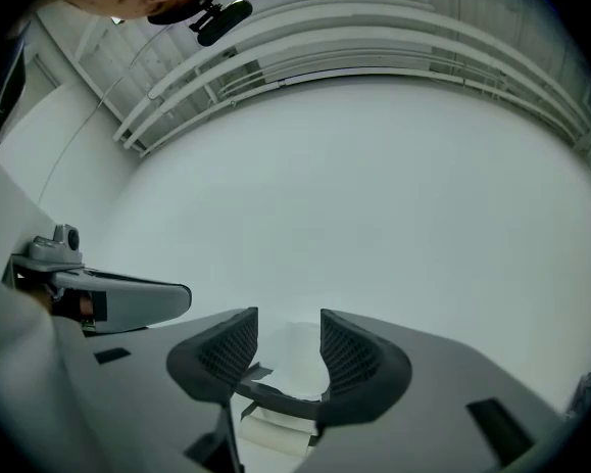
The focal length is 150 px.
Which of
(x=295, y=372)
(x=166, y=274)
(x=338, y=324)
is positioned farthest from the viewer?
(x=166, y=274)

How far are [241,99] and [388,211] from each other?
122.1 cm

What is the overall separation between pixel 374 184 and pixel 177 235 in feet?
2.021

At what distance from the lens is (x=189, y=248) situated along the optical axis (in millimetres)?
403

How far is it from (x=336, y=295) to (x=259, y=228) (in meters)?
0.229

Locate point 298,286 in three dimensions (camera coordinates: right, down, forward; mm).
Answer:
(6, 96, 287)

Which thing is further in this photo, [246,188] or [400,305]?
[246,188]

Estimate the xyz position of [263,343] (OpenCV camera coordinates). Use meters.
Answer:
(-0.058, 0.201, 0.253)

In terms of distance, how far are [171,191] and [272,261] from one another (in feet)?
2.169

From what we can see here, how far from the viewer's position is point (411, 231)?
0.276 m

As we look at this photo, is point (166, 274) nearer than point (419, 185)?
No

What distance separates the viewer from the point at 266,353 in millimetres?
244

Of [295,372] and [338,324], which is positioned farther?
[295,372]

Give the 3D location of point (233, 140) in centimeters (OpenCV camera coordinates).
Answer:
(-30.3, -46.9, 64.6)

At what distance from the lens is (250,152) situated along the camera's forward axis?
0.542 metres

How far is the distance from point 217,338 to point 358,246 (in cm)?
28.2

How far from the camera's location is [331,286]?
0.273 m

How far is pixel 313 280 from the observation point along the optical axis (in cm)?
28.6

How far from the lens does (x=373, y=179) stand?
352mm

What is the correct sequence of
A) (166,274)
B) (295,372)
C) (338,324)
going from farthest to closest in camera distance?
(166,274) → (295,372) → (338,324)

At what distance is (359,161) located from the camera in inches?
15.26

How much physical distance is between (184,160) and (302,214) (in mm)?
859

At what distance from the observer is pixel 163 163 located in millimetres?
860
